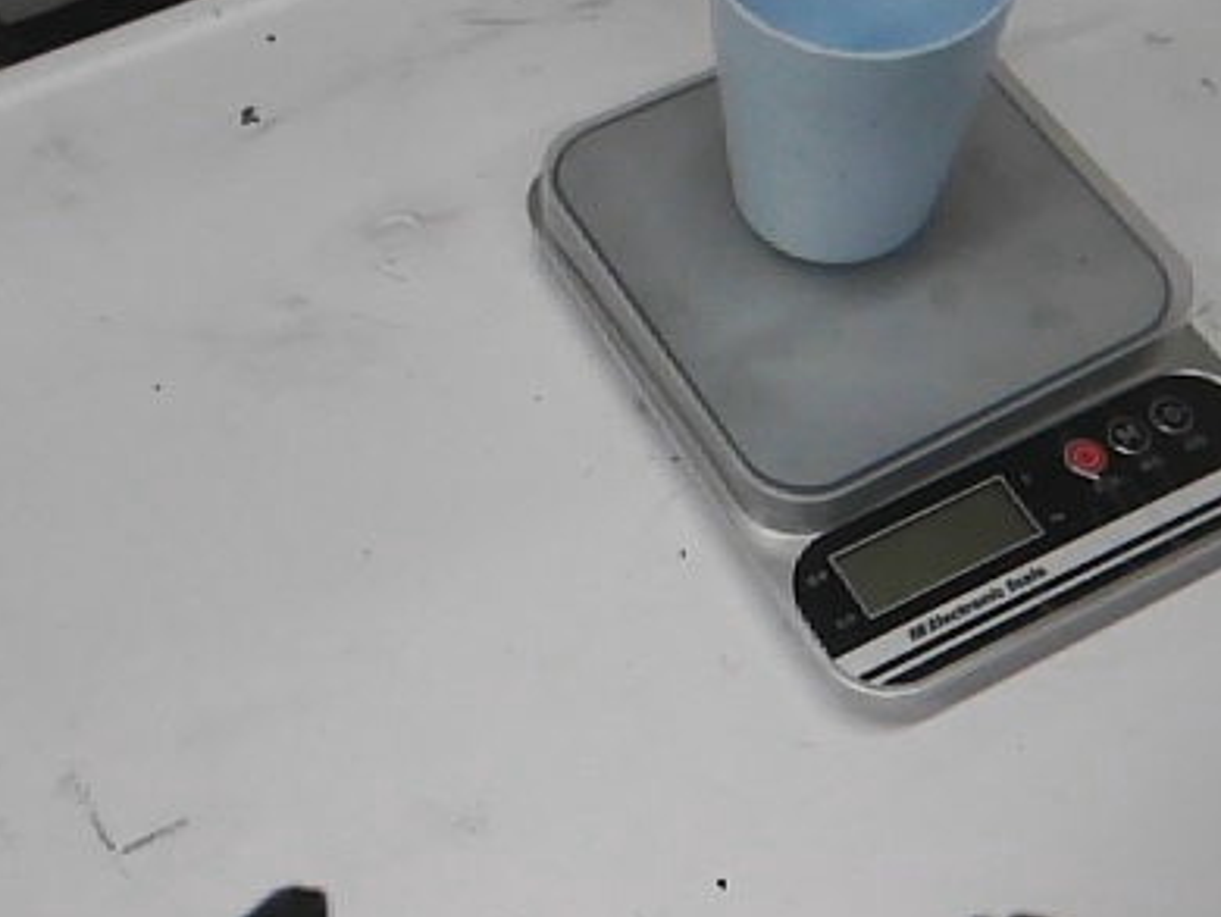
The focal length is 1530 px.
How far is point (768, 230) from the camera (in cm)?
41.7
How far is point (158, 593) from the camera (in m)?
0.420
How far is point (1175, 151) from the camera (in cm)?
49.5
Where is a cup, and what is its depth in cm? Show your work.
Location: (846, 73)
Edges: (724, 120), (965, 120)
Size in the image = 965 - 724 = 241 px
Actual size ≈ 6.0 cm
Depth = focal length * actual size / size in the image = 1530 * 6.0 / 241 = 38.1 cm
